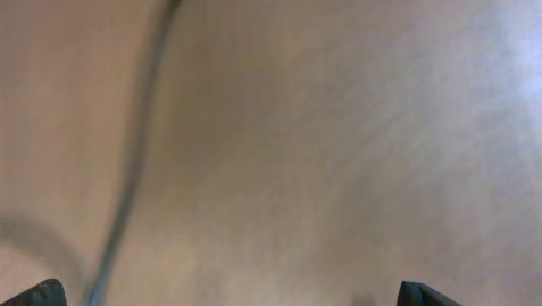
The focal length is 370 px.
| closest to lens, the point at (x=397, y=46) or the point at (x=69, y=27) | the point at (x=397, y=46) |
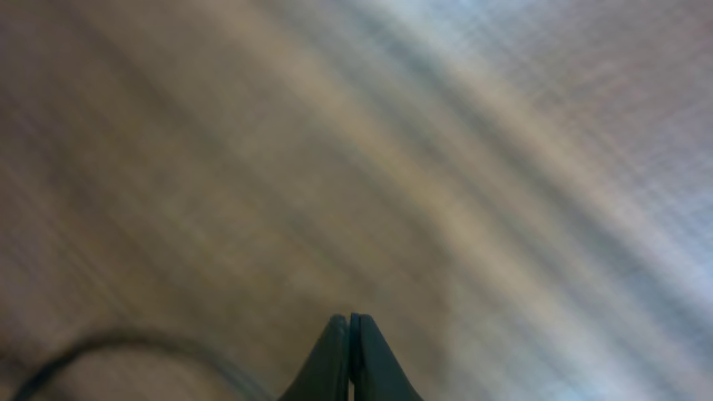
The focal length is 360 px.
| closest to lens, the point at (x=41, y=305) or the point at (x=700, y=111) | the point at (x=700, y=111) |
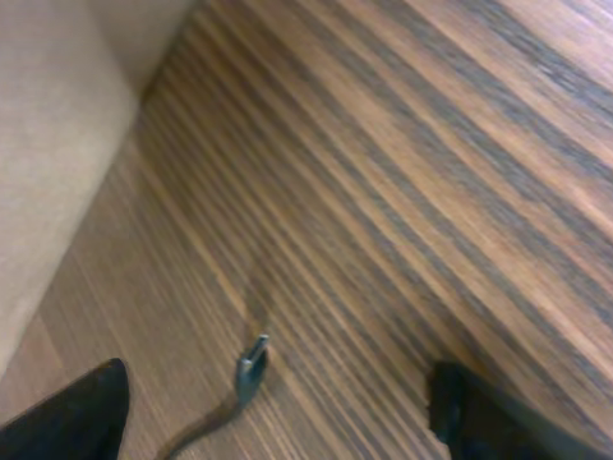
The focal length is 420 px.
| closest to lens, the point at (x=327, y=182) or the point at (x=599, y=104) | the point at (x=599, y=104) |
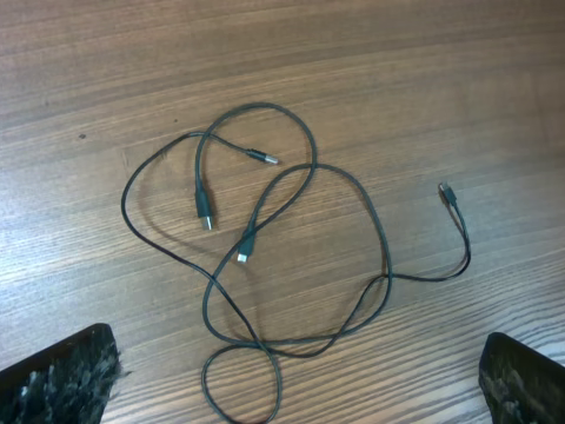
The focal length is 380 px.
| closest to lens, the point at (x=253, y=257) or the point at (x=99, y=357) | the point at (x=99, y=357) |
